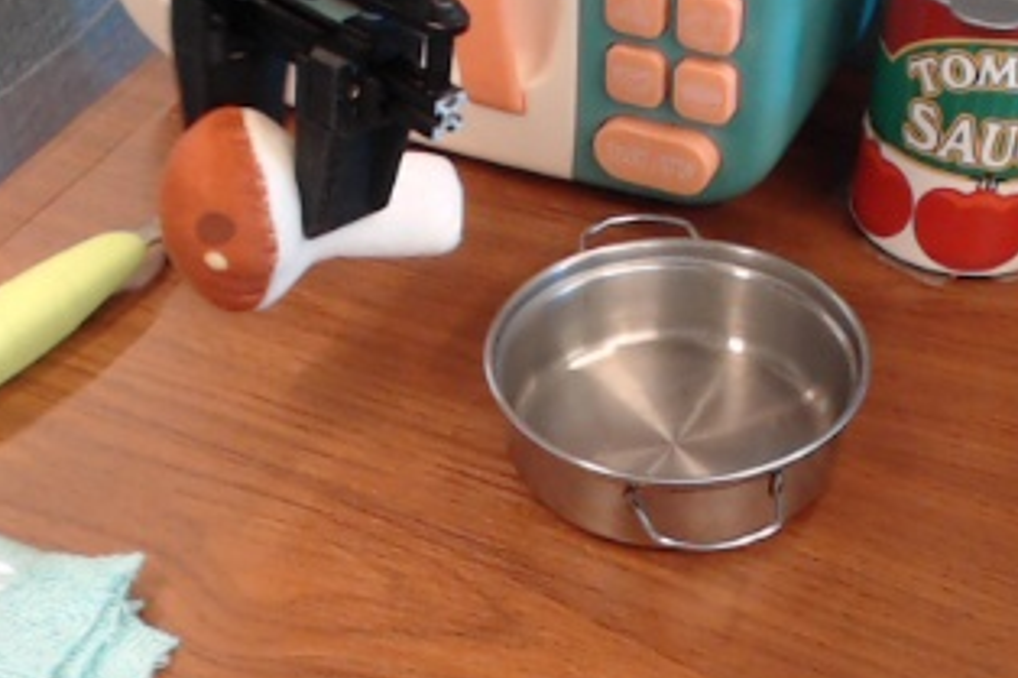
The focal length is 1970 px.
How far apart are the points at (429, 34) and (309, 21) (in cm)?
4.6
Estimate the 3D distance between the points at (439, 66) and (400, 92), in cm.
1.3
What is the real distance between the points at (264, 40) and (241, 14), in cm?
0.9
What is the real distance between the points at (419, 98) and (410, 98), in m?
0.003
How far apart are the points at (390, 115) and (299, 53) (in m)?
0.031
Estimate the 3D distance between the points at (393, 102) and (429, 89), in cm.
1.1
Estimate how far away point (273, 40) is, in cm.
47.6
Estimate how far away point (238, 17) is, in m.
0.481
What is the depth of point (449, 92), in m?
0.454
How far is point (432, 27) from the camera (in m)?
0.438
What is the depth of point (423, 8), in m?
0.444
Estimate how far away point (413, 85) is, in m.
0.454
